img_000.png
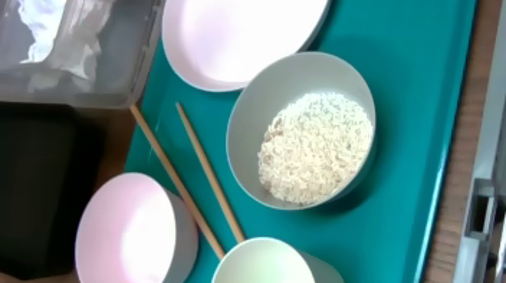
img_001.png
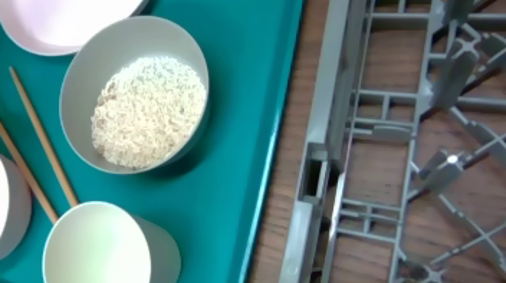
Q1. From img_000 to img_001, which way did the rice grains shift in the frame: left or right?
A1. Left.

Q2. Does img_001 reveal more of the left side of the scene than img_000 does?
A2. No.

